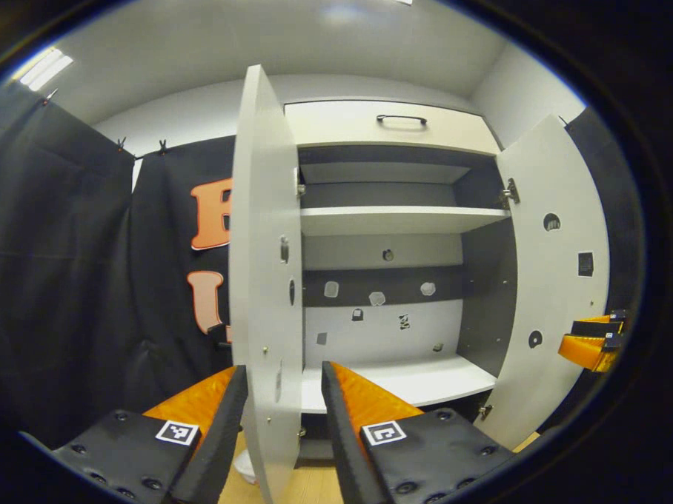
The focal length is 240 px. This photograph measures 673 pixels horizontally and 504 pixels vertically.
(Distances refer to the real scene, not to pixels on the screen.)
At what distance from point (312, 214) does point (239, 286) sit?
31.7cm

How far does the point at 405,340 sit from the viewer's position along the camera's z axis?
2.204 ft

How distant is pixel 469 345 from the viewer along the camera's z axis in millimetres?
578

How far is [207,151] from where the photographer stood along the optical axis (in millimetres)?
731

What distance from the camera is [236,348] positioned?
144 millimetres

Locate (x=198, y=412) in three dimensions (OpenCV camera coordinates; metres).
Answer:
(-0.058, 0.087, 0.072)

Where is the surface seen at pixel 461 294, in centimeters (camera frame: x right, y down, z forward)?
(40.4, 14.6, 67.0)

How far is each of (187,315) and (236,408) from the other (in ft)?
2.561

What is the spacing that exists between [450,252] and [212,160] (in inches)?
34.99

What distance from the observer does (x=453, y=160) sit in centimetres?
51.4

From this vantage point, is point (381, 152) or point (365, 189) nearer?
point (381, 152)

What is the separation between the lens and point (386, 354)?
0.672 m

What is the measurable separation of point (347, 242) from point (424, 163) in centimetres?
32.8

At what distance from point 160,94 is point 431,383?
2.169 meters

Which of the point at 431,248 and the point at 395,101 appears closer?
the point at 395,101

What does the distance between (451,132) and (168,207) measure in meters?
0.962

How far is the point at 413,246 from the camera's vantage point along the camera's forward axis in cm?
67.4

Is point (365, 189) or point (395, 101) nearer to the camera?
point (395, 101)

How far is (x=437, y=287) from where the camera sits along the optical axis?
67.1cm

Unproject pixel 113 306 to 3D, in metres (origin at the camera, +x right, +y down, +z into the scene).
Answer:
(-0.849, 0.243, 0.589)

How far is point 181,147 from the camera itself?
0.730 metres
